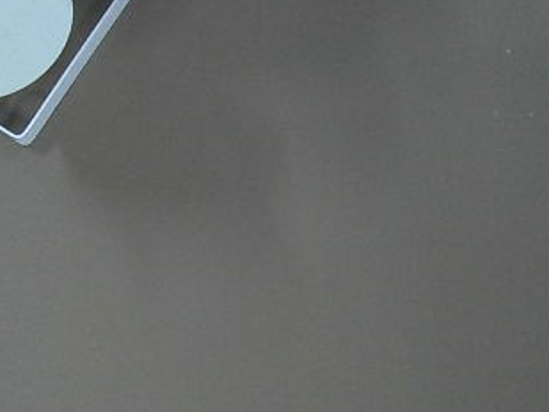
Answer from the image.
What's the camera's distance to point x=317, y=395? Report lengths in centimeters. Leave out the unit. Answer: 41.8
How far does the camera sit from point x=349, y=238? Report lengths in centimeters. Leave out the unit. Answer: 43.4
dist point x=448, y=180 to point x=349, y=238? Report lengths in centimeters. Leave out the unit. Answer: 6.0
